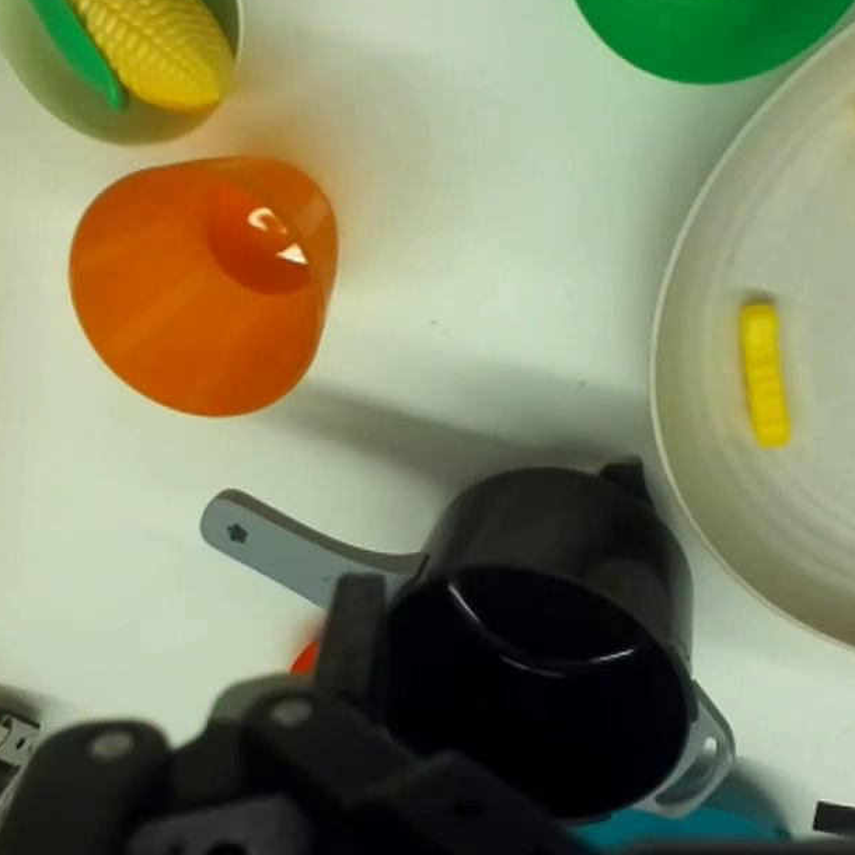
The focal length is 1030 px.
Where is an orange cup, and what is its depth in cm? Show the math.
Position in the image: (202, 258)
Opposite edges: (203, 160), (203, 415)
Apparent span = 415 − 160 = 255 px
True span ≈ 8.1 cm
Distance from the camera = focal length × true span ÷ apparent span = 1030 × 8.1 ÷ 255 = 32.7 cm
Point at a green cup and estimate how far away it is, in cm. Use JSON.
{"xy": [707, 27], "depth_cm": 30.0}
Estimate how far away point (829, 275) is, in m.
0.345
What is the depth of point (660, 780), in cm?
34.5
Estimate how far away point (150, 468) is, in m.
0.428
